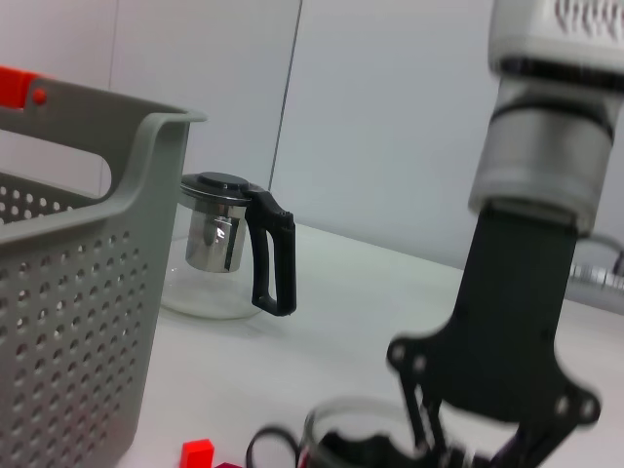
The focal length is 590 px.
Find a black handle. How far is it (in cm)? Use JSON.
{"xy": [265, 216], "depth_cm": 51.0}
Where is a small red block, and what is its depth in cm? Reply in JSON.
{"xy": [198, 452], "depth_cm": 33.4}
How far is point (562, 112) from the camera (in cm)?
27.3
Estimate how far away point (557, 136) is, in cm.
27.2
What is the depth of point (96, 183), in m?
0.609
